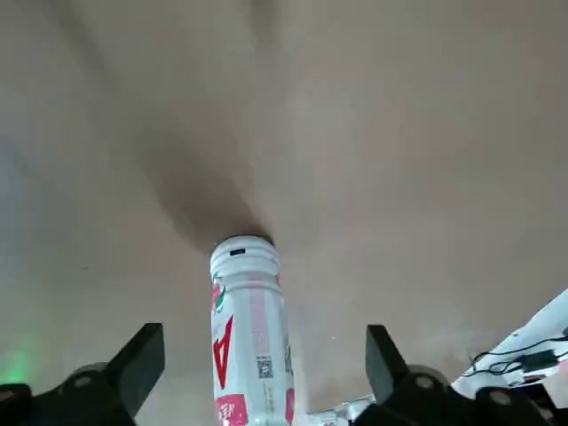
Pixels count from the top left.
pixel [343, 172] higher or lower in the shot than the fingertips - higher
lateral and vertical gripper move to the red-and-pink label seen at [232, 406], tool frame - 3.1 cm to the left, 9.5 cm down
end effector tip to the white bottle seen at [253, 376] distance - 11.5 cm
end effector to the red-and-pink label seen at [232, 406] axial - 7.7 cm
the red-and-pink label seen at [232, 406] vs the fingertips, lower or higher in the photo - lower
